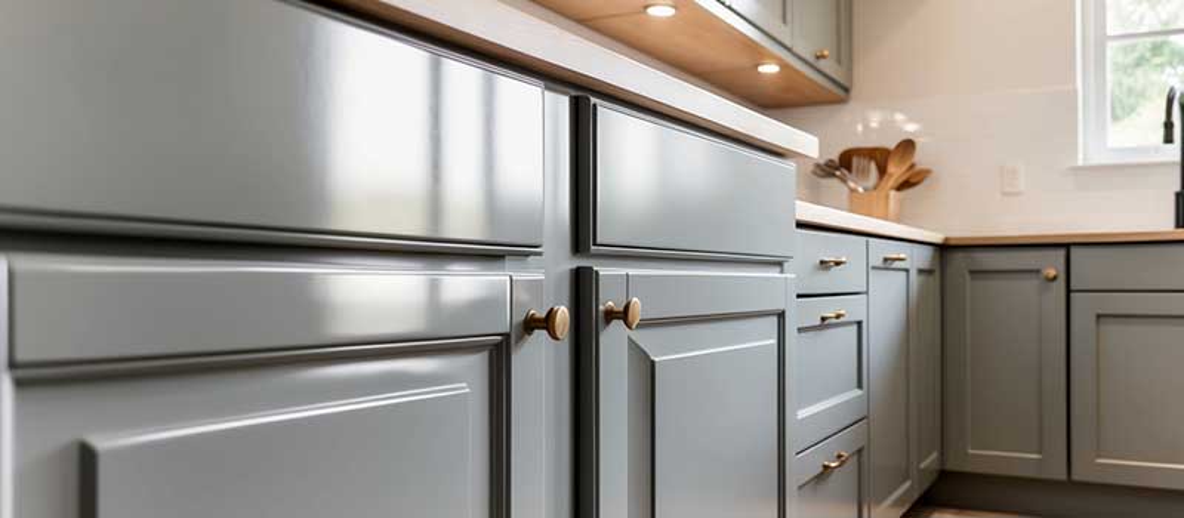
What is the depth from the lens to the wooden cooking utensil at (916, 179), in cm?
330.3
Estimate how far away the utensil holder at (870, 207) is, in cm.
322.9
